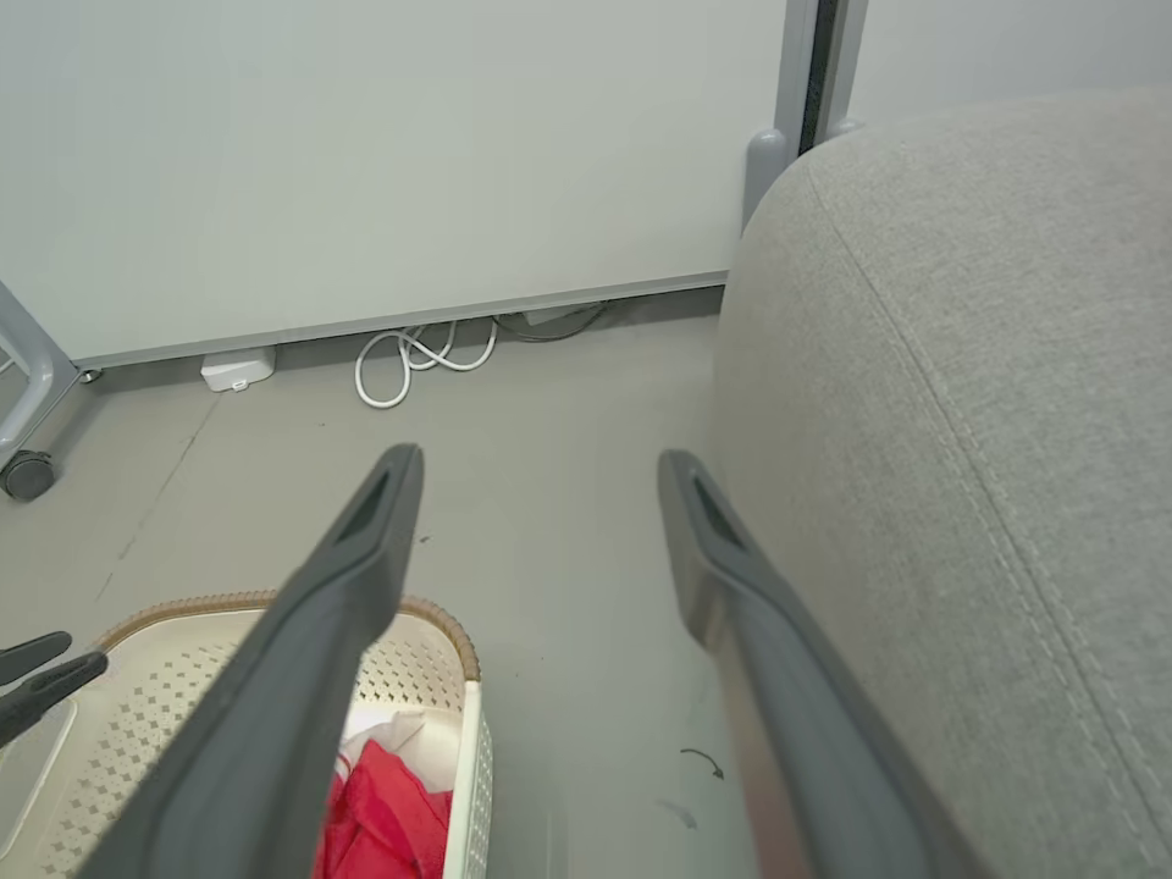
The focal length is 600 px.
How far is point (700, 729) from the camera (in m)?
0.45
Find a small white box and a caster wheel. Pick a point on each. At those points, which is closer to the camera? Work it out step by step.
Small white box: at (236, 368), depth ≈ 83.6 cm
Caster wheel: at (27, 474), depth ≈ 73.6 cm
Comparison: 73.6 < 83.6
Answer: caster wheel
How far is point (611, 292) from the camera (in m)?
0.75
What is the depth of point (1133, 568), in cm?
14.9
